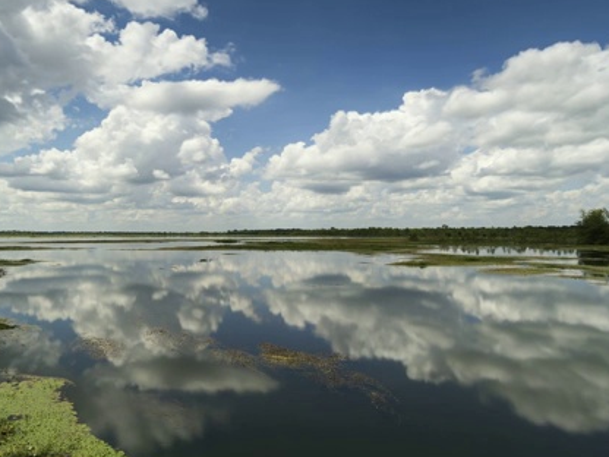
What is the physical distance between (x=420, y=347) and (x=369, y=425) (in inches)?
381

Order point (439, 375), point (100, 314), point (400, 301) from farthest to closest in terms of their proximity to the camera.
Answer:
1. point (400, 301)
2. point (100, 314)
3. point (439, 375)

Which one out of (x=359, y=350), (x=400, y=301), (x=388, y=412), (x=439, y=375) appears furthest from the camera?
(x=400, y=301)

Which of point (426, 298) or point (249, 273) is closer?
point (426, 298)

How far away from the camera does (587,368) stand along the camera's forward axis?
2037 centimetres

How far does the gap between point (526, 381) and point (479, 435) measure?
19.6 ft

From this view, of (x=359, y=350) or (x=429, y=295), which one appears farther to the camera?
(x=429, y=295)

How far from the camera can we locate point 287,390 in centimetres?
1713

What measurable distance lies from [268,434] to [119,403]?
573 centimetres

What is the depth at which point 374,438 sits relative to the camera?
1335 cm

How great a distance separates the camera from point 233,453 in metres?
12.2

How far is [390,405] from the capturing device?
16.0m

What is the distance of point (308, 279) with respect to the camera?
50115 mm

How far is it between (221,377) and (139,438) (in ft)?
18.9

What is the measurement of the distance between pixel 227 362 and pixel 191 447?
26.2 feet

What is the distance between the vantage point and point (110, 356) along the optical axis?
830 inches

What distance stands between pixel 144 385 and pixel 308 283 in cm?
2977

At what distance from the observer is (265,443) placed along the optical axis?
1285cm

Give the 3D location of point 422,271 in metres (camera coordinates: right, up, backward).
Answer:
(14.29, -5.35, -56.63)

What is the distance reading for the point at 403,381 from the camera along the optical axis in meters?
18.5

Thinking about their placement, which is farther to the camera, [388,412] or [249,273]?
[249,273]

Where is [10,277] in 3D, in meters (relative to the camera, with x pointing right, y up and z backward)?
(-32.90, -5.57, -48.86)

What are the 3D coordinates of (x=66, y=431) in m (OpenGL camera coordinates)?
(-7.02, -5.99, -13.02)
